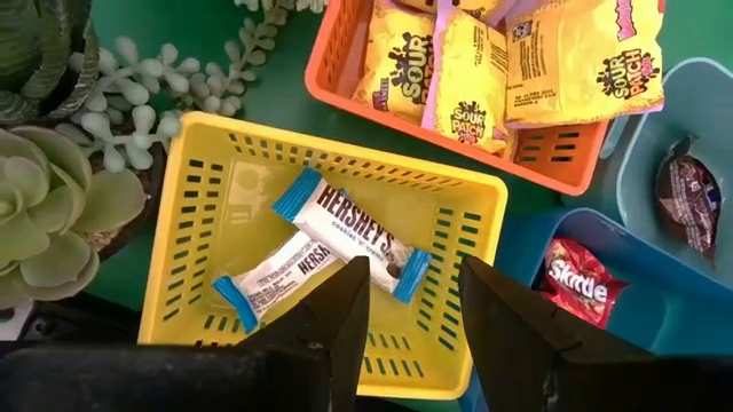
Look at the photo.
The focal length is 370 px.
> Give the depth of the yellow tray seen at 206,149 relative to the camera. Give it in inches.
It's roughly 6.7 inches from the lens.
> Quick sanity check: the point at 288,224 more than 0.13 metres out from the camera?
yes
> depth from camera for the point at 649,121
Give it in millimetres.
It's about 256 millimetres away.
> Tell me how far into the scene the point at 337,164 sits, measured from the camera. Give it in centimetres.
I'd say 18.9 centimetres.
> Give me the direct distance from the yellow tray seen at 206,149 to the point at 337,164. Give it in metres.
Just about 0.062 metres.
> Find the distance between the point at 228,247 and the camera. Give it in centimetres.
Roughly 20.7 centimetres.
